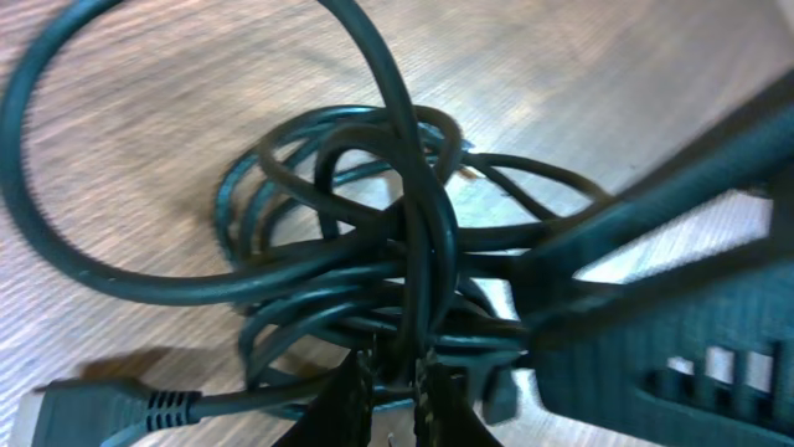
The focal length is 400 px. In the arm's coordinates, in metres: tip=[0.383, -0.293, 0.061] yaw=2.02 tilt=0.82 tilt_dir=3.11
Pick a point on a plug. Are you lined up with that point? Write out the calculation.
Plug: pixel (78, 414)
Going straight down, the gripper lands at: (393, 367)
Offset right in the image ≈ -0.070 m
Offset up in the image ≈ -0.016 m
Image right, in the arm's axes = (cos(yaw), sin(yaw)) = (cos(2.02), sin(2.02)) = (-0.434, 0.901)
Image up, in the arm's axes = (-sin(yaw), cos(yaw)) = (-0.901, -0.434)
Move = offset right × image right + offset up × image up = -0.070 × (-0.434, 0.901) + (-0.016) × (-0.901, -0.434) = (0.045, -0.056) m
Target = tip + move = (0.383, -0.293) + (0.045, -0.056) = (0.428, -0.349) m
Distance to move = √(0.045² + (-0.056)²) = 0.072 m
Lined up (within 0.02 m)? 0.072 ≥ 0.02, so no
